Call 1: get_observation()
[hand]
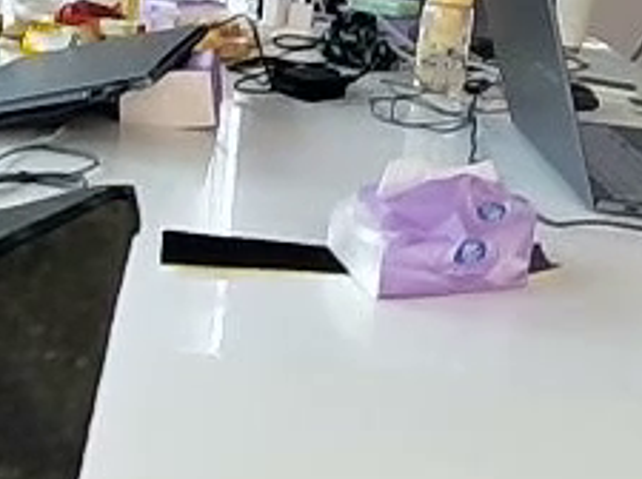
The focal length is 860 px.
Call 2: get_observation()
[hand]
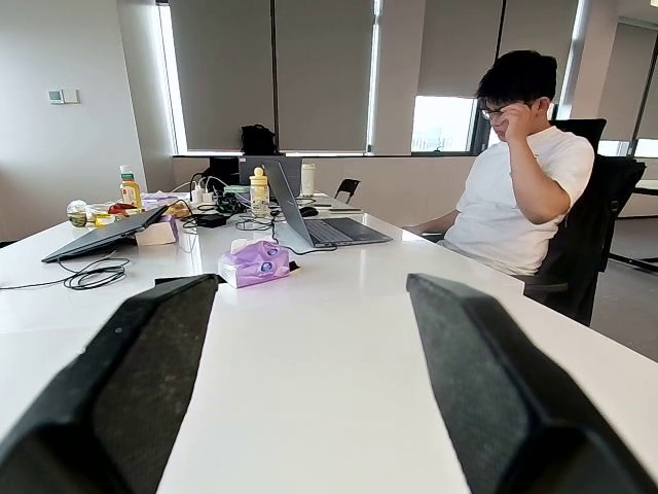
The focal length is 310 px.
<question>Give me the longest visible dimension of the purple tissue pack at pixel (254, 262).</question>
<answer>Roughly 14.6 cm.</answer>
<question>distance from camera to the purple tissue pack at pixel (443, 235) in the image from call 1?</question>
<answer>About 57.8 cm from the camera.</answer>
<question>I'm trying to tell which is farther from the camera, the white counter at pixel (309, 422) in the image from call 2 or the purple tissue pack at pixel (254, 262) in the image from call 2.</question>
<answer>It's the purple tissue pack.</answer>
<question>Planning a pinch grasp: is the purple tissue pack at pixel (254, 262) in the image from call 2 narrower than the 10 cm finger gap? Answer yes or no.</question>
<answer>Yes</answer>
